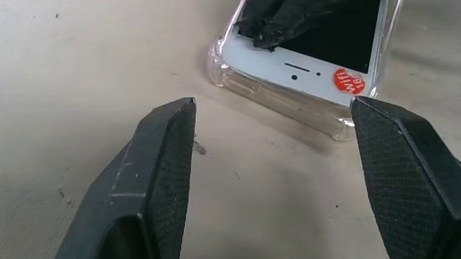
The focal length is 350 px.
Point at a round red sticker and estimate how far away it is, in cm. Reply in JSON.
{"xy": [348, 82], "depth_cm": 12.3}
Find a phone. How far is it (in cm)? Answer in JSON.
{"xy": [329, 62], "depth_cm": 12.7}
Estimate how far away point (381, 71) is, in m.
0.134
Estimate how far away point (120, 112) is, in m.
0.112
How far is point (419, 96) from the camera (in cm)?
13.3
